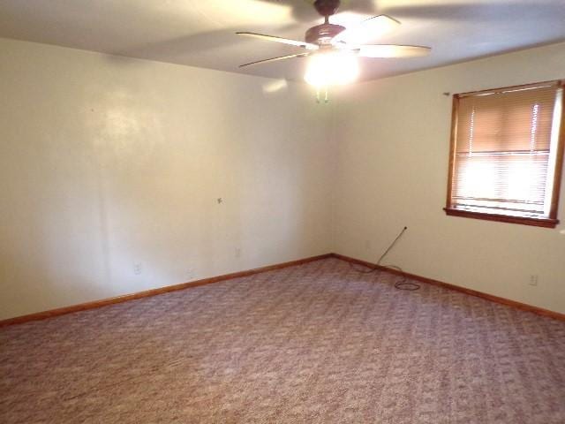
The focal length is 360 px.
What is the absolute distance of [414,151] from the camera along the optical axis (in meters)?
4.23

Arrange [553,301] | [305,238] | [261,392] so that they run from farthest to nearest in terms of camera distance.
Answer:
1. [305,238]
2. [553,301]
3. [261,392]

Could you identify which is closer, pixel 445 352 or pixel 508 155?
pixel 445 352

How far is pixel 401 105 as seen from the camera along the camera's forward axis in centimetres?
430

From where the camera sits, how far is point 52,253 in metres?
3.29

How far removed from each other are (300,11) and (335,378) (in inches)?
94.3

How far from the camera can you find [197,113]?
13.0 feet

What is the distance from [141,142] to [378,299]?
2.90 m

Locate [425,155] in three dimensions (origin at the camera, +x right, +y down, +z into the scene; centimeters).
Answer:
(164, -64, 412)

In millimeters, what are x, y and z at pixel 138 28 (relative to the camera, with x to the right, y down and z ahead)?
(-1072, -1361, 2684)

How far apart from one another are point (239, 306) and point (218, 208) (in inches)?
48.6

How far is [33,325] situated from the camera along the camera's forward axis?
123 inches

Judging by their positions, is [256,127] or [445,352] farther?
[256,127]

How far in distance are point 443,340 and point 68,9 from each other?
11.7 feet

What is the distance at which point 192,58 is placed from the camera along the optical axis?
354 centimetres

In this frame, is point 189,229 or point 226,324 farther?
point 189,229

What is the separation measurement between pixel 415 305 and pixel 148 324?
2525mm

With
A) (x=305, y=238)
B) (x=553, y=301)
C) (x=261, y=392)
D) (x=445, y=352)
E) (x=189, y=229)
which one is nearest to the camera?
(x=261, y=392)

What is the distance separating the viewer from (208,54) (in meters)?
3.37

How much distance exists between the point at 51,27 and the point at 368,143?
352 cm

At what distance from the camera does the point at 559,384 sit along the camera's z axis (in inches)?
90.3

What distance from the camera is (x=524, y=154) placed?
10.9 ft

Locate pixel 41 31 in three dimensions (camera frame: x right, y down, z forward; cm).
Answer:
(-184, -138, 275)
